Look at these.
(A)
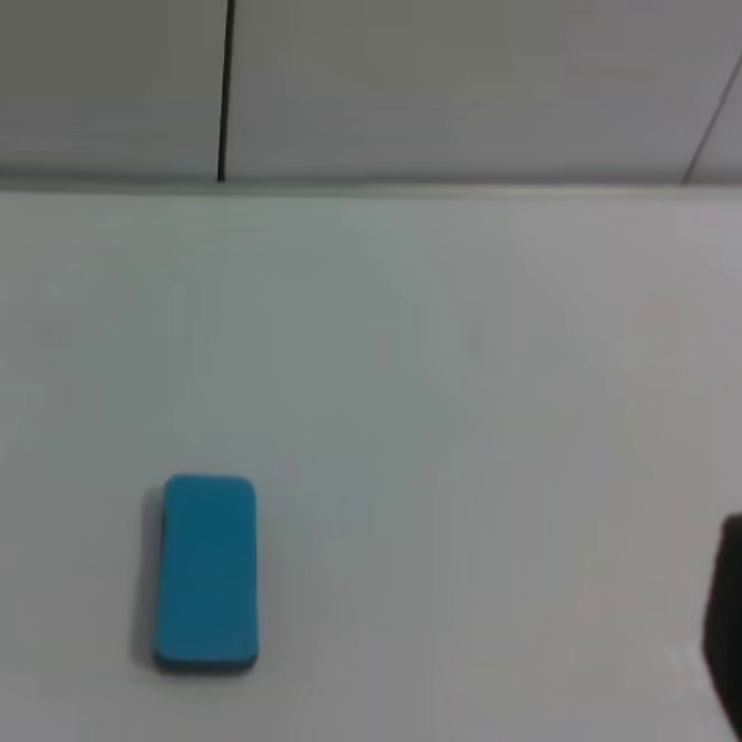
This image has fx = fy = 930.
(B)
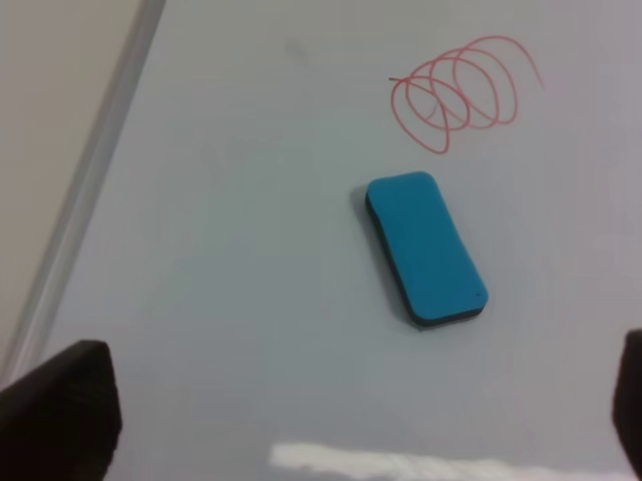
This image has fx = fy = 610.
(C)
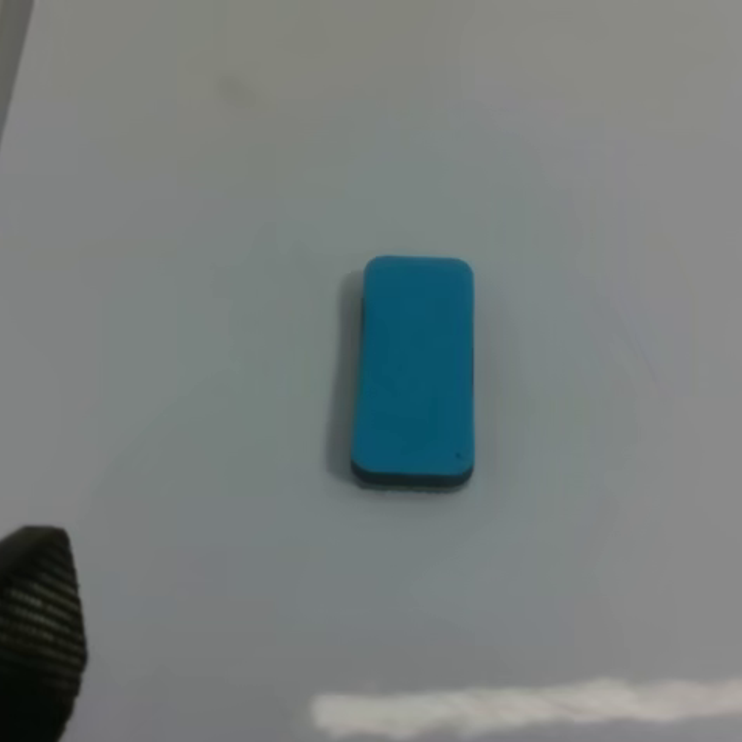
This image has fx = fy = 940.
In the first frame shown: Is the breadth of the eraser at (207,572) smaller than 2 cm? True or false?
False
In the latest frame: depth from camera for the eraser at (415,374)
Depth: 37.3 cm.
